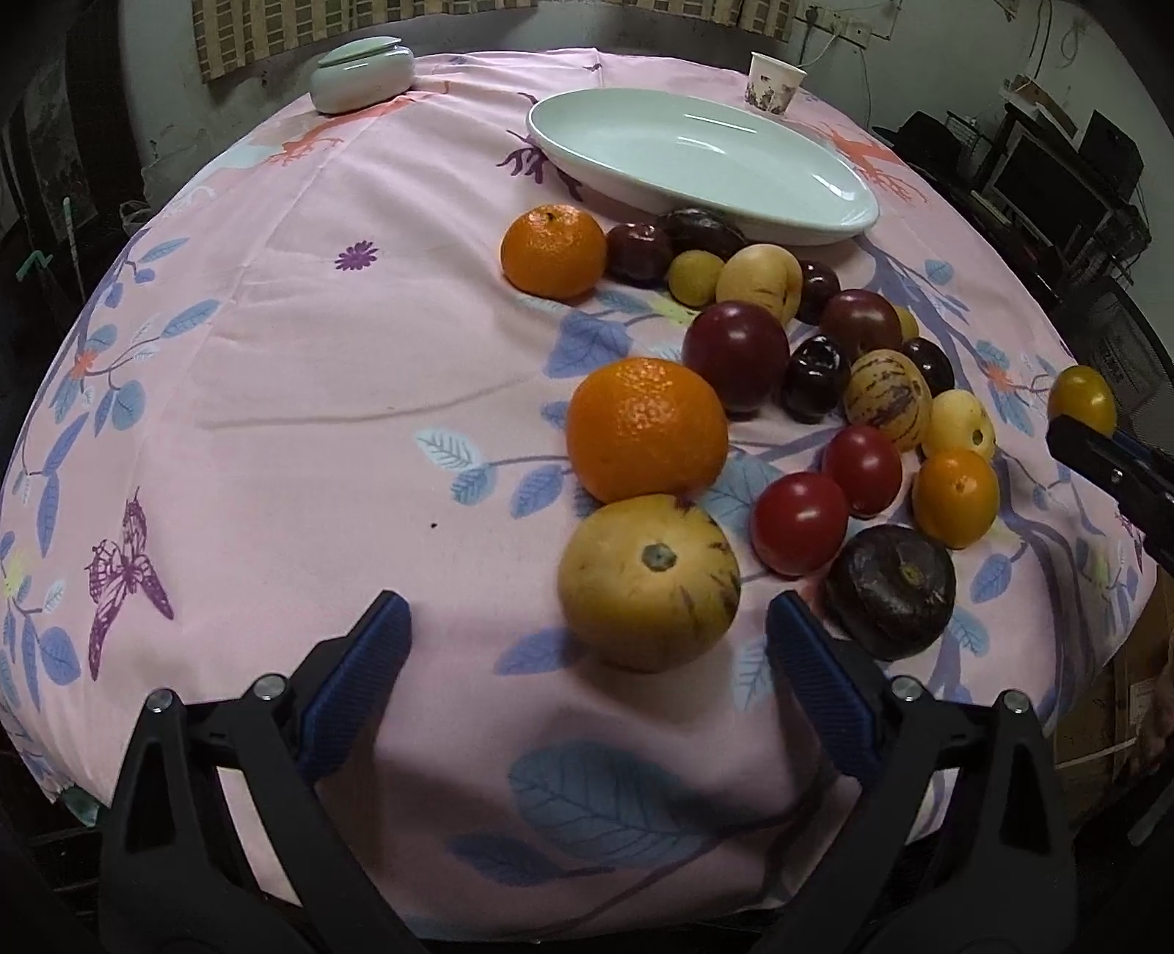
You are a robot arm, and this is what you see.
[request] Edge to edge, how wide is the tan fruit near <650, 581>?
[A] 4.3 centimetres
[B] 2.9 centimetres
[reply] [A]
[request] Tell me the distance between the pink cloth near <307, 382> and the tan fruit near <650, 581>.
[A] 15.3 centimetres
[B] 7.3 centimetres
[reply] [A]
[request] Of the pink cloth and the tan fruit near <650, 581>, which one is farther from the camera?
[A] the tan fruit
[B] the pink cloth
[reply] [B]
[request] Please determine how far apart the striped yellow melon near <886, 395> and the white plate near <654, 150> are.
[A] 46.4 centimetres
[B] 26.1 centimetres
[reply] [B]
